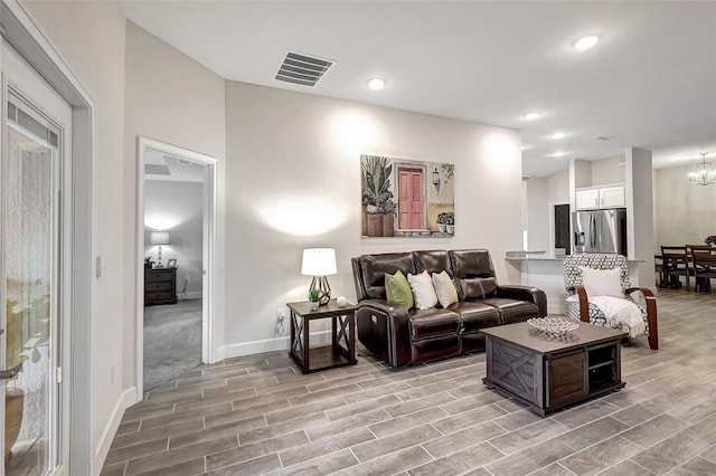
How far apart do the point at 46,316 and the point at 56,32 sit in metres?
1.20

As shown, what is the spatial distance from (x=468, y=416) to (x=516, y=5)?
2.92 meters

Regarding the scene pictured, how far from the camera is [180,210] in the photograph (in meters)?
7.23

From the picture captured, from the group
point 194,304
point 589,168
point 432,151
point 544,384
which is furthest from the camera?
point 589,168

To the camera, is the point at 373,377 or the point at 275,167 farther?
the point at 275,167

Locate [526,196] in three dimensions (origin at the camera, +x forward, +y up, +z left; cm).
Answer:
(898, 110, -440)

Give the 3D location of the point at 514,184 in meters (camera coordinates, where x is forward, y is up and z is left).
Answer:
(5.22, 0.81, -2.37)

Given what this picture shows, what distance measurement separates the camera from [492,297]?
165 inches

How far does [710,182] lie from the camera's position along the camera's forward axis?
7328mm

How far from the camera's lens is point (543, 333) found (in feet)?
8.95

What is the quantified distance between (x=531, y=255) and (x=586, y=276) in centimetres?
127

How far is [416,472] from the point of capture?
1.83 metres

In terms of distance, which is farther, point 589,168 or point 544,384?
point 589,168

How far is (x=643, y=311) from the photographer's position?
146 inches

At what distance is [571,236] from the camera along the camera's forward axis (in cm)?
775

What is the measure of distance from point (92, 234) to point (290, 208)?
2.14 metres

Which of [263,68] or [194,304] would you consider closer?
[263,68]

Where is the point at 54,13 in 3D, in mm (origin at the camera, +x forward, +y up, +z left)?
(1343, 876, 1186)

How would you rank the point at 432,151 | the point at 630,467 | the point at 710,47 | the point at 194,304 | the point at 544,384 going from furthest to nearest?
the point at 194,304
the point at 432,151
the point at 710,47
the point at 544,384
the point at 630,467

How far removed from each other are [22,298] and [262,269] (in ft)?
7.73

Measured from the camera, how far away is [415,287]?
3596 millimetres

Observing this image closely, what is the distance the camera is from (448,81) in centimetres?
366

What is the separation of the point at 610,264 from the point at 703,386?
172 cm
